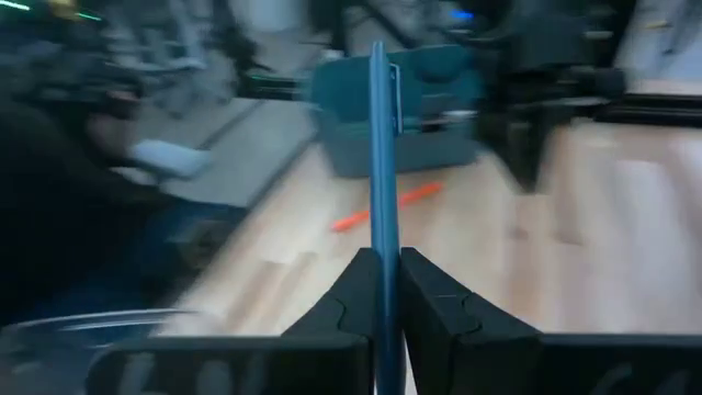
### Give me the range from the camera to the spot at (x=158, y=56).
1: 72.0 in
2: 35.0 in
3: 50.2 in
4: 103.2 in
4

### What's nearer the camera in this picture, the spot at (x=192, y=32) or the spot at (x=251, y=285)?
1: the spot at (x=251, y=285)
2: the spot at (x=192, y=32)
1

### What's the length of the vector from the spot at (x=192, y=32) to the spot at (x=538, y=313)?
1: 25.4 in
2: 54.9 in
3: 118.5 in
4: 11.8 in
3

### The spot at (x=538, y=313) closer than 20 in to the lens?
1: Yes
2: No
1

